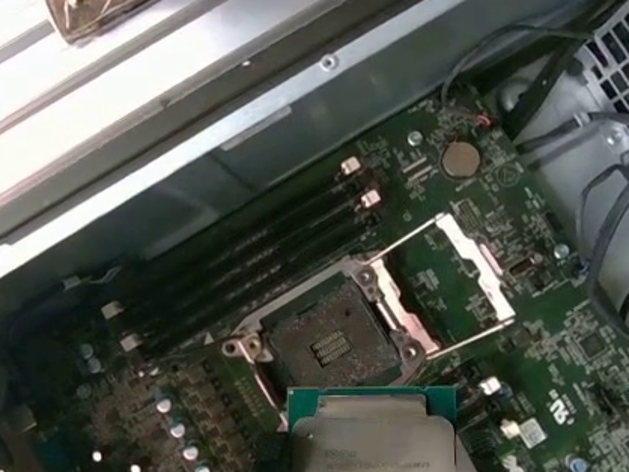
Estimate depth: the cpu cover seen at (453, 284). Answer: Around 32 cm.
Estimate depth: point (363, 212). Answer: Around 32 cm.
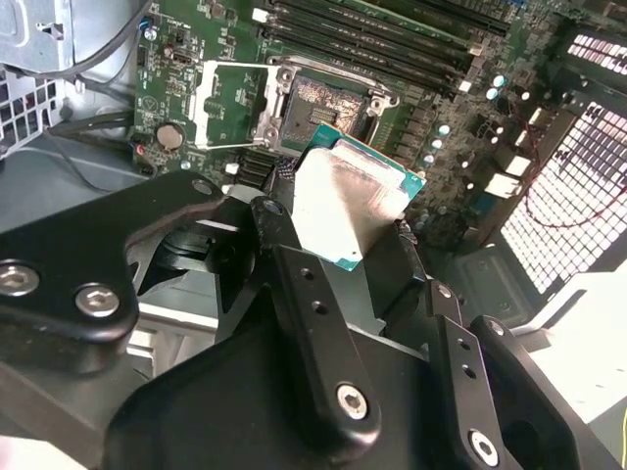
Estimate depth: the cpu seen at (348, 201). Answer: Around 14 cm.
Estimate depth: the bare pin field seen at (328, 98). Answer: Around 29 cm.
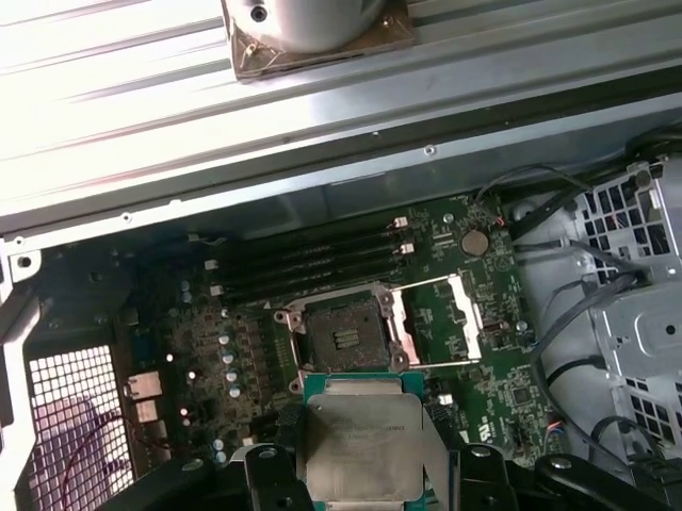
Estimate depth: point (318, 25). Answer: Around 33 cm.
Estimate depth: the cpu cover seen at (458, 315). Answer: Around 33 cm.
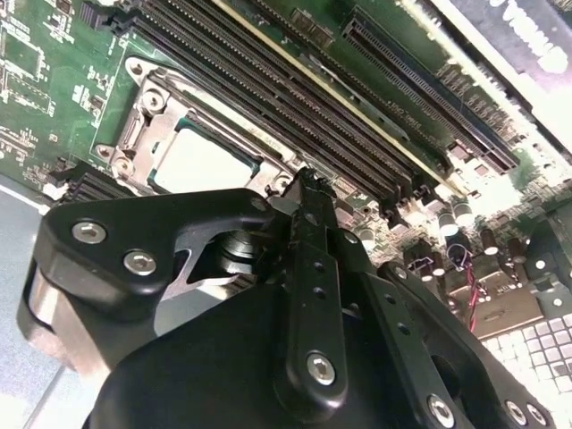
Estimate depth: the cover seen at (152, 121). Answer: Around 16 cm.
Estimate depth: point (54, 155). Answer: Around 19 cm.
